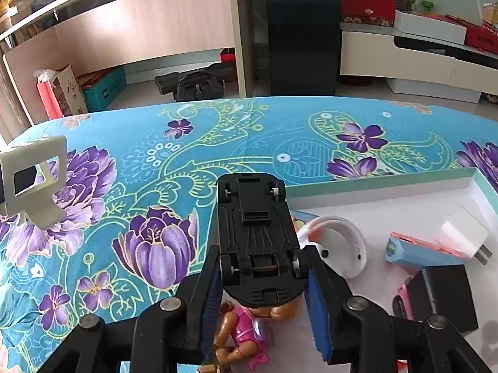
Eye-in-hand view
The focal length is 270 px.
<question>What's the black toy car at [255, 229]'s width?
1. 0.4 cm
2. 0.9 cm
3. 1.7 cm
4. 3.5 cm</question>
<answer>4</answer>
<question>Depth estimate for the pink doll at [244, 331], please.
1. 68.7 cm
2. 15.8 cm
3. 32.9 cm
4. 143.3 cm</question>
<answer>2</answer>
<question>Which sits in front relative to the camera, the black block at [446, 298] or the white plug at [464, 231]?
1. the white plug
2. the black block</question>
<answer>2</answer>
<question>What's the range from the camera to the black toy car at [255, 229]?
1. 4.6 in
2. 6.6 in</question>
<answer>1</answer>
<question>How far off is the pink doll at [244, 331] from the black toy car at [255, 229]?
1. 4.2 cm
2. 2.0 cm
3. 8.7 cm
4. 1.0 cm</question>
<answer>3</answer>
